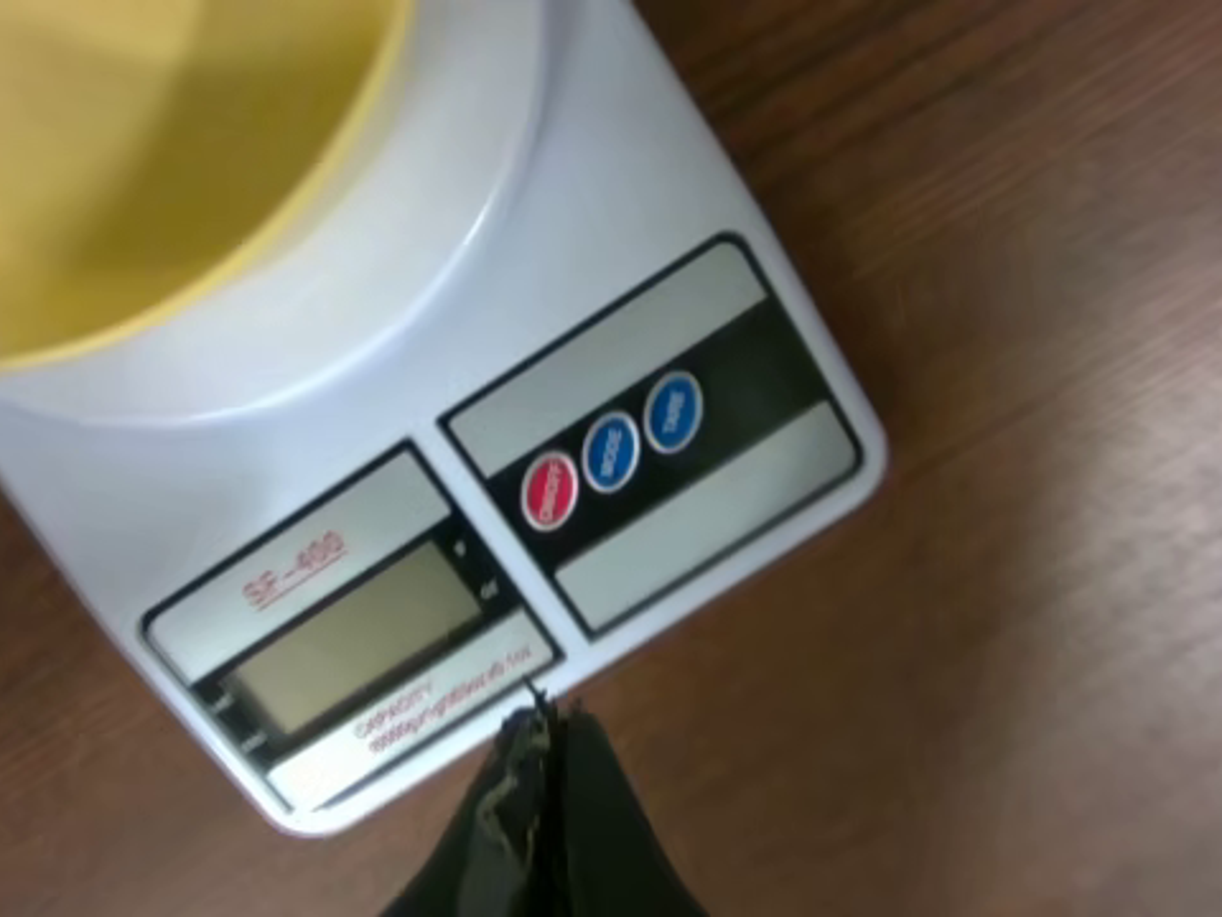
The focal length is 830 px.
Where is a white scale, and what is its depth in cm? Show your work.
Pixel: (406, 480)
Edges: (97, 615), (743, 184)
Span in the image = √((743 - 97)² + (615 - 184)²) = 777 px
Real span ≈ 15.2 cm
Distance = focal length · real span / span in the image = 830 · 15.2 / 777 = 16.2 cm
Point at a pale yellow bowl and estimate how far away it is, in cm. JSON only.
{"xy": [39, 161], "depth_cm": 13.5}
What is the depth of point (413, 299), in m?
0.148
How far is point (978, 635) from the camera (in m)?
0.186
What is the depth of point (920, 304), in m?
0.178
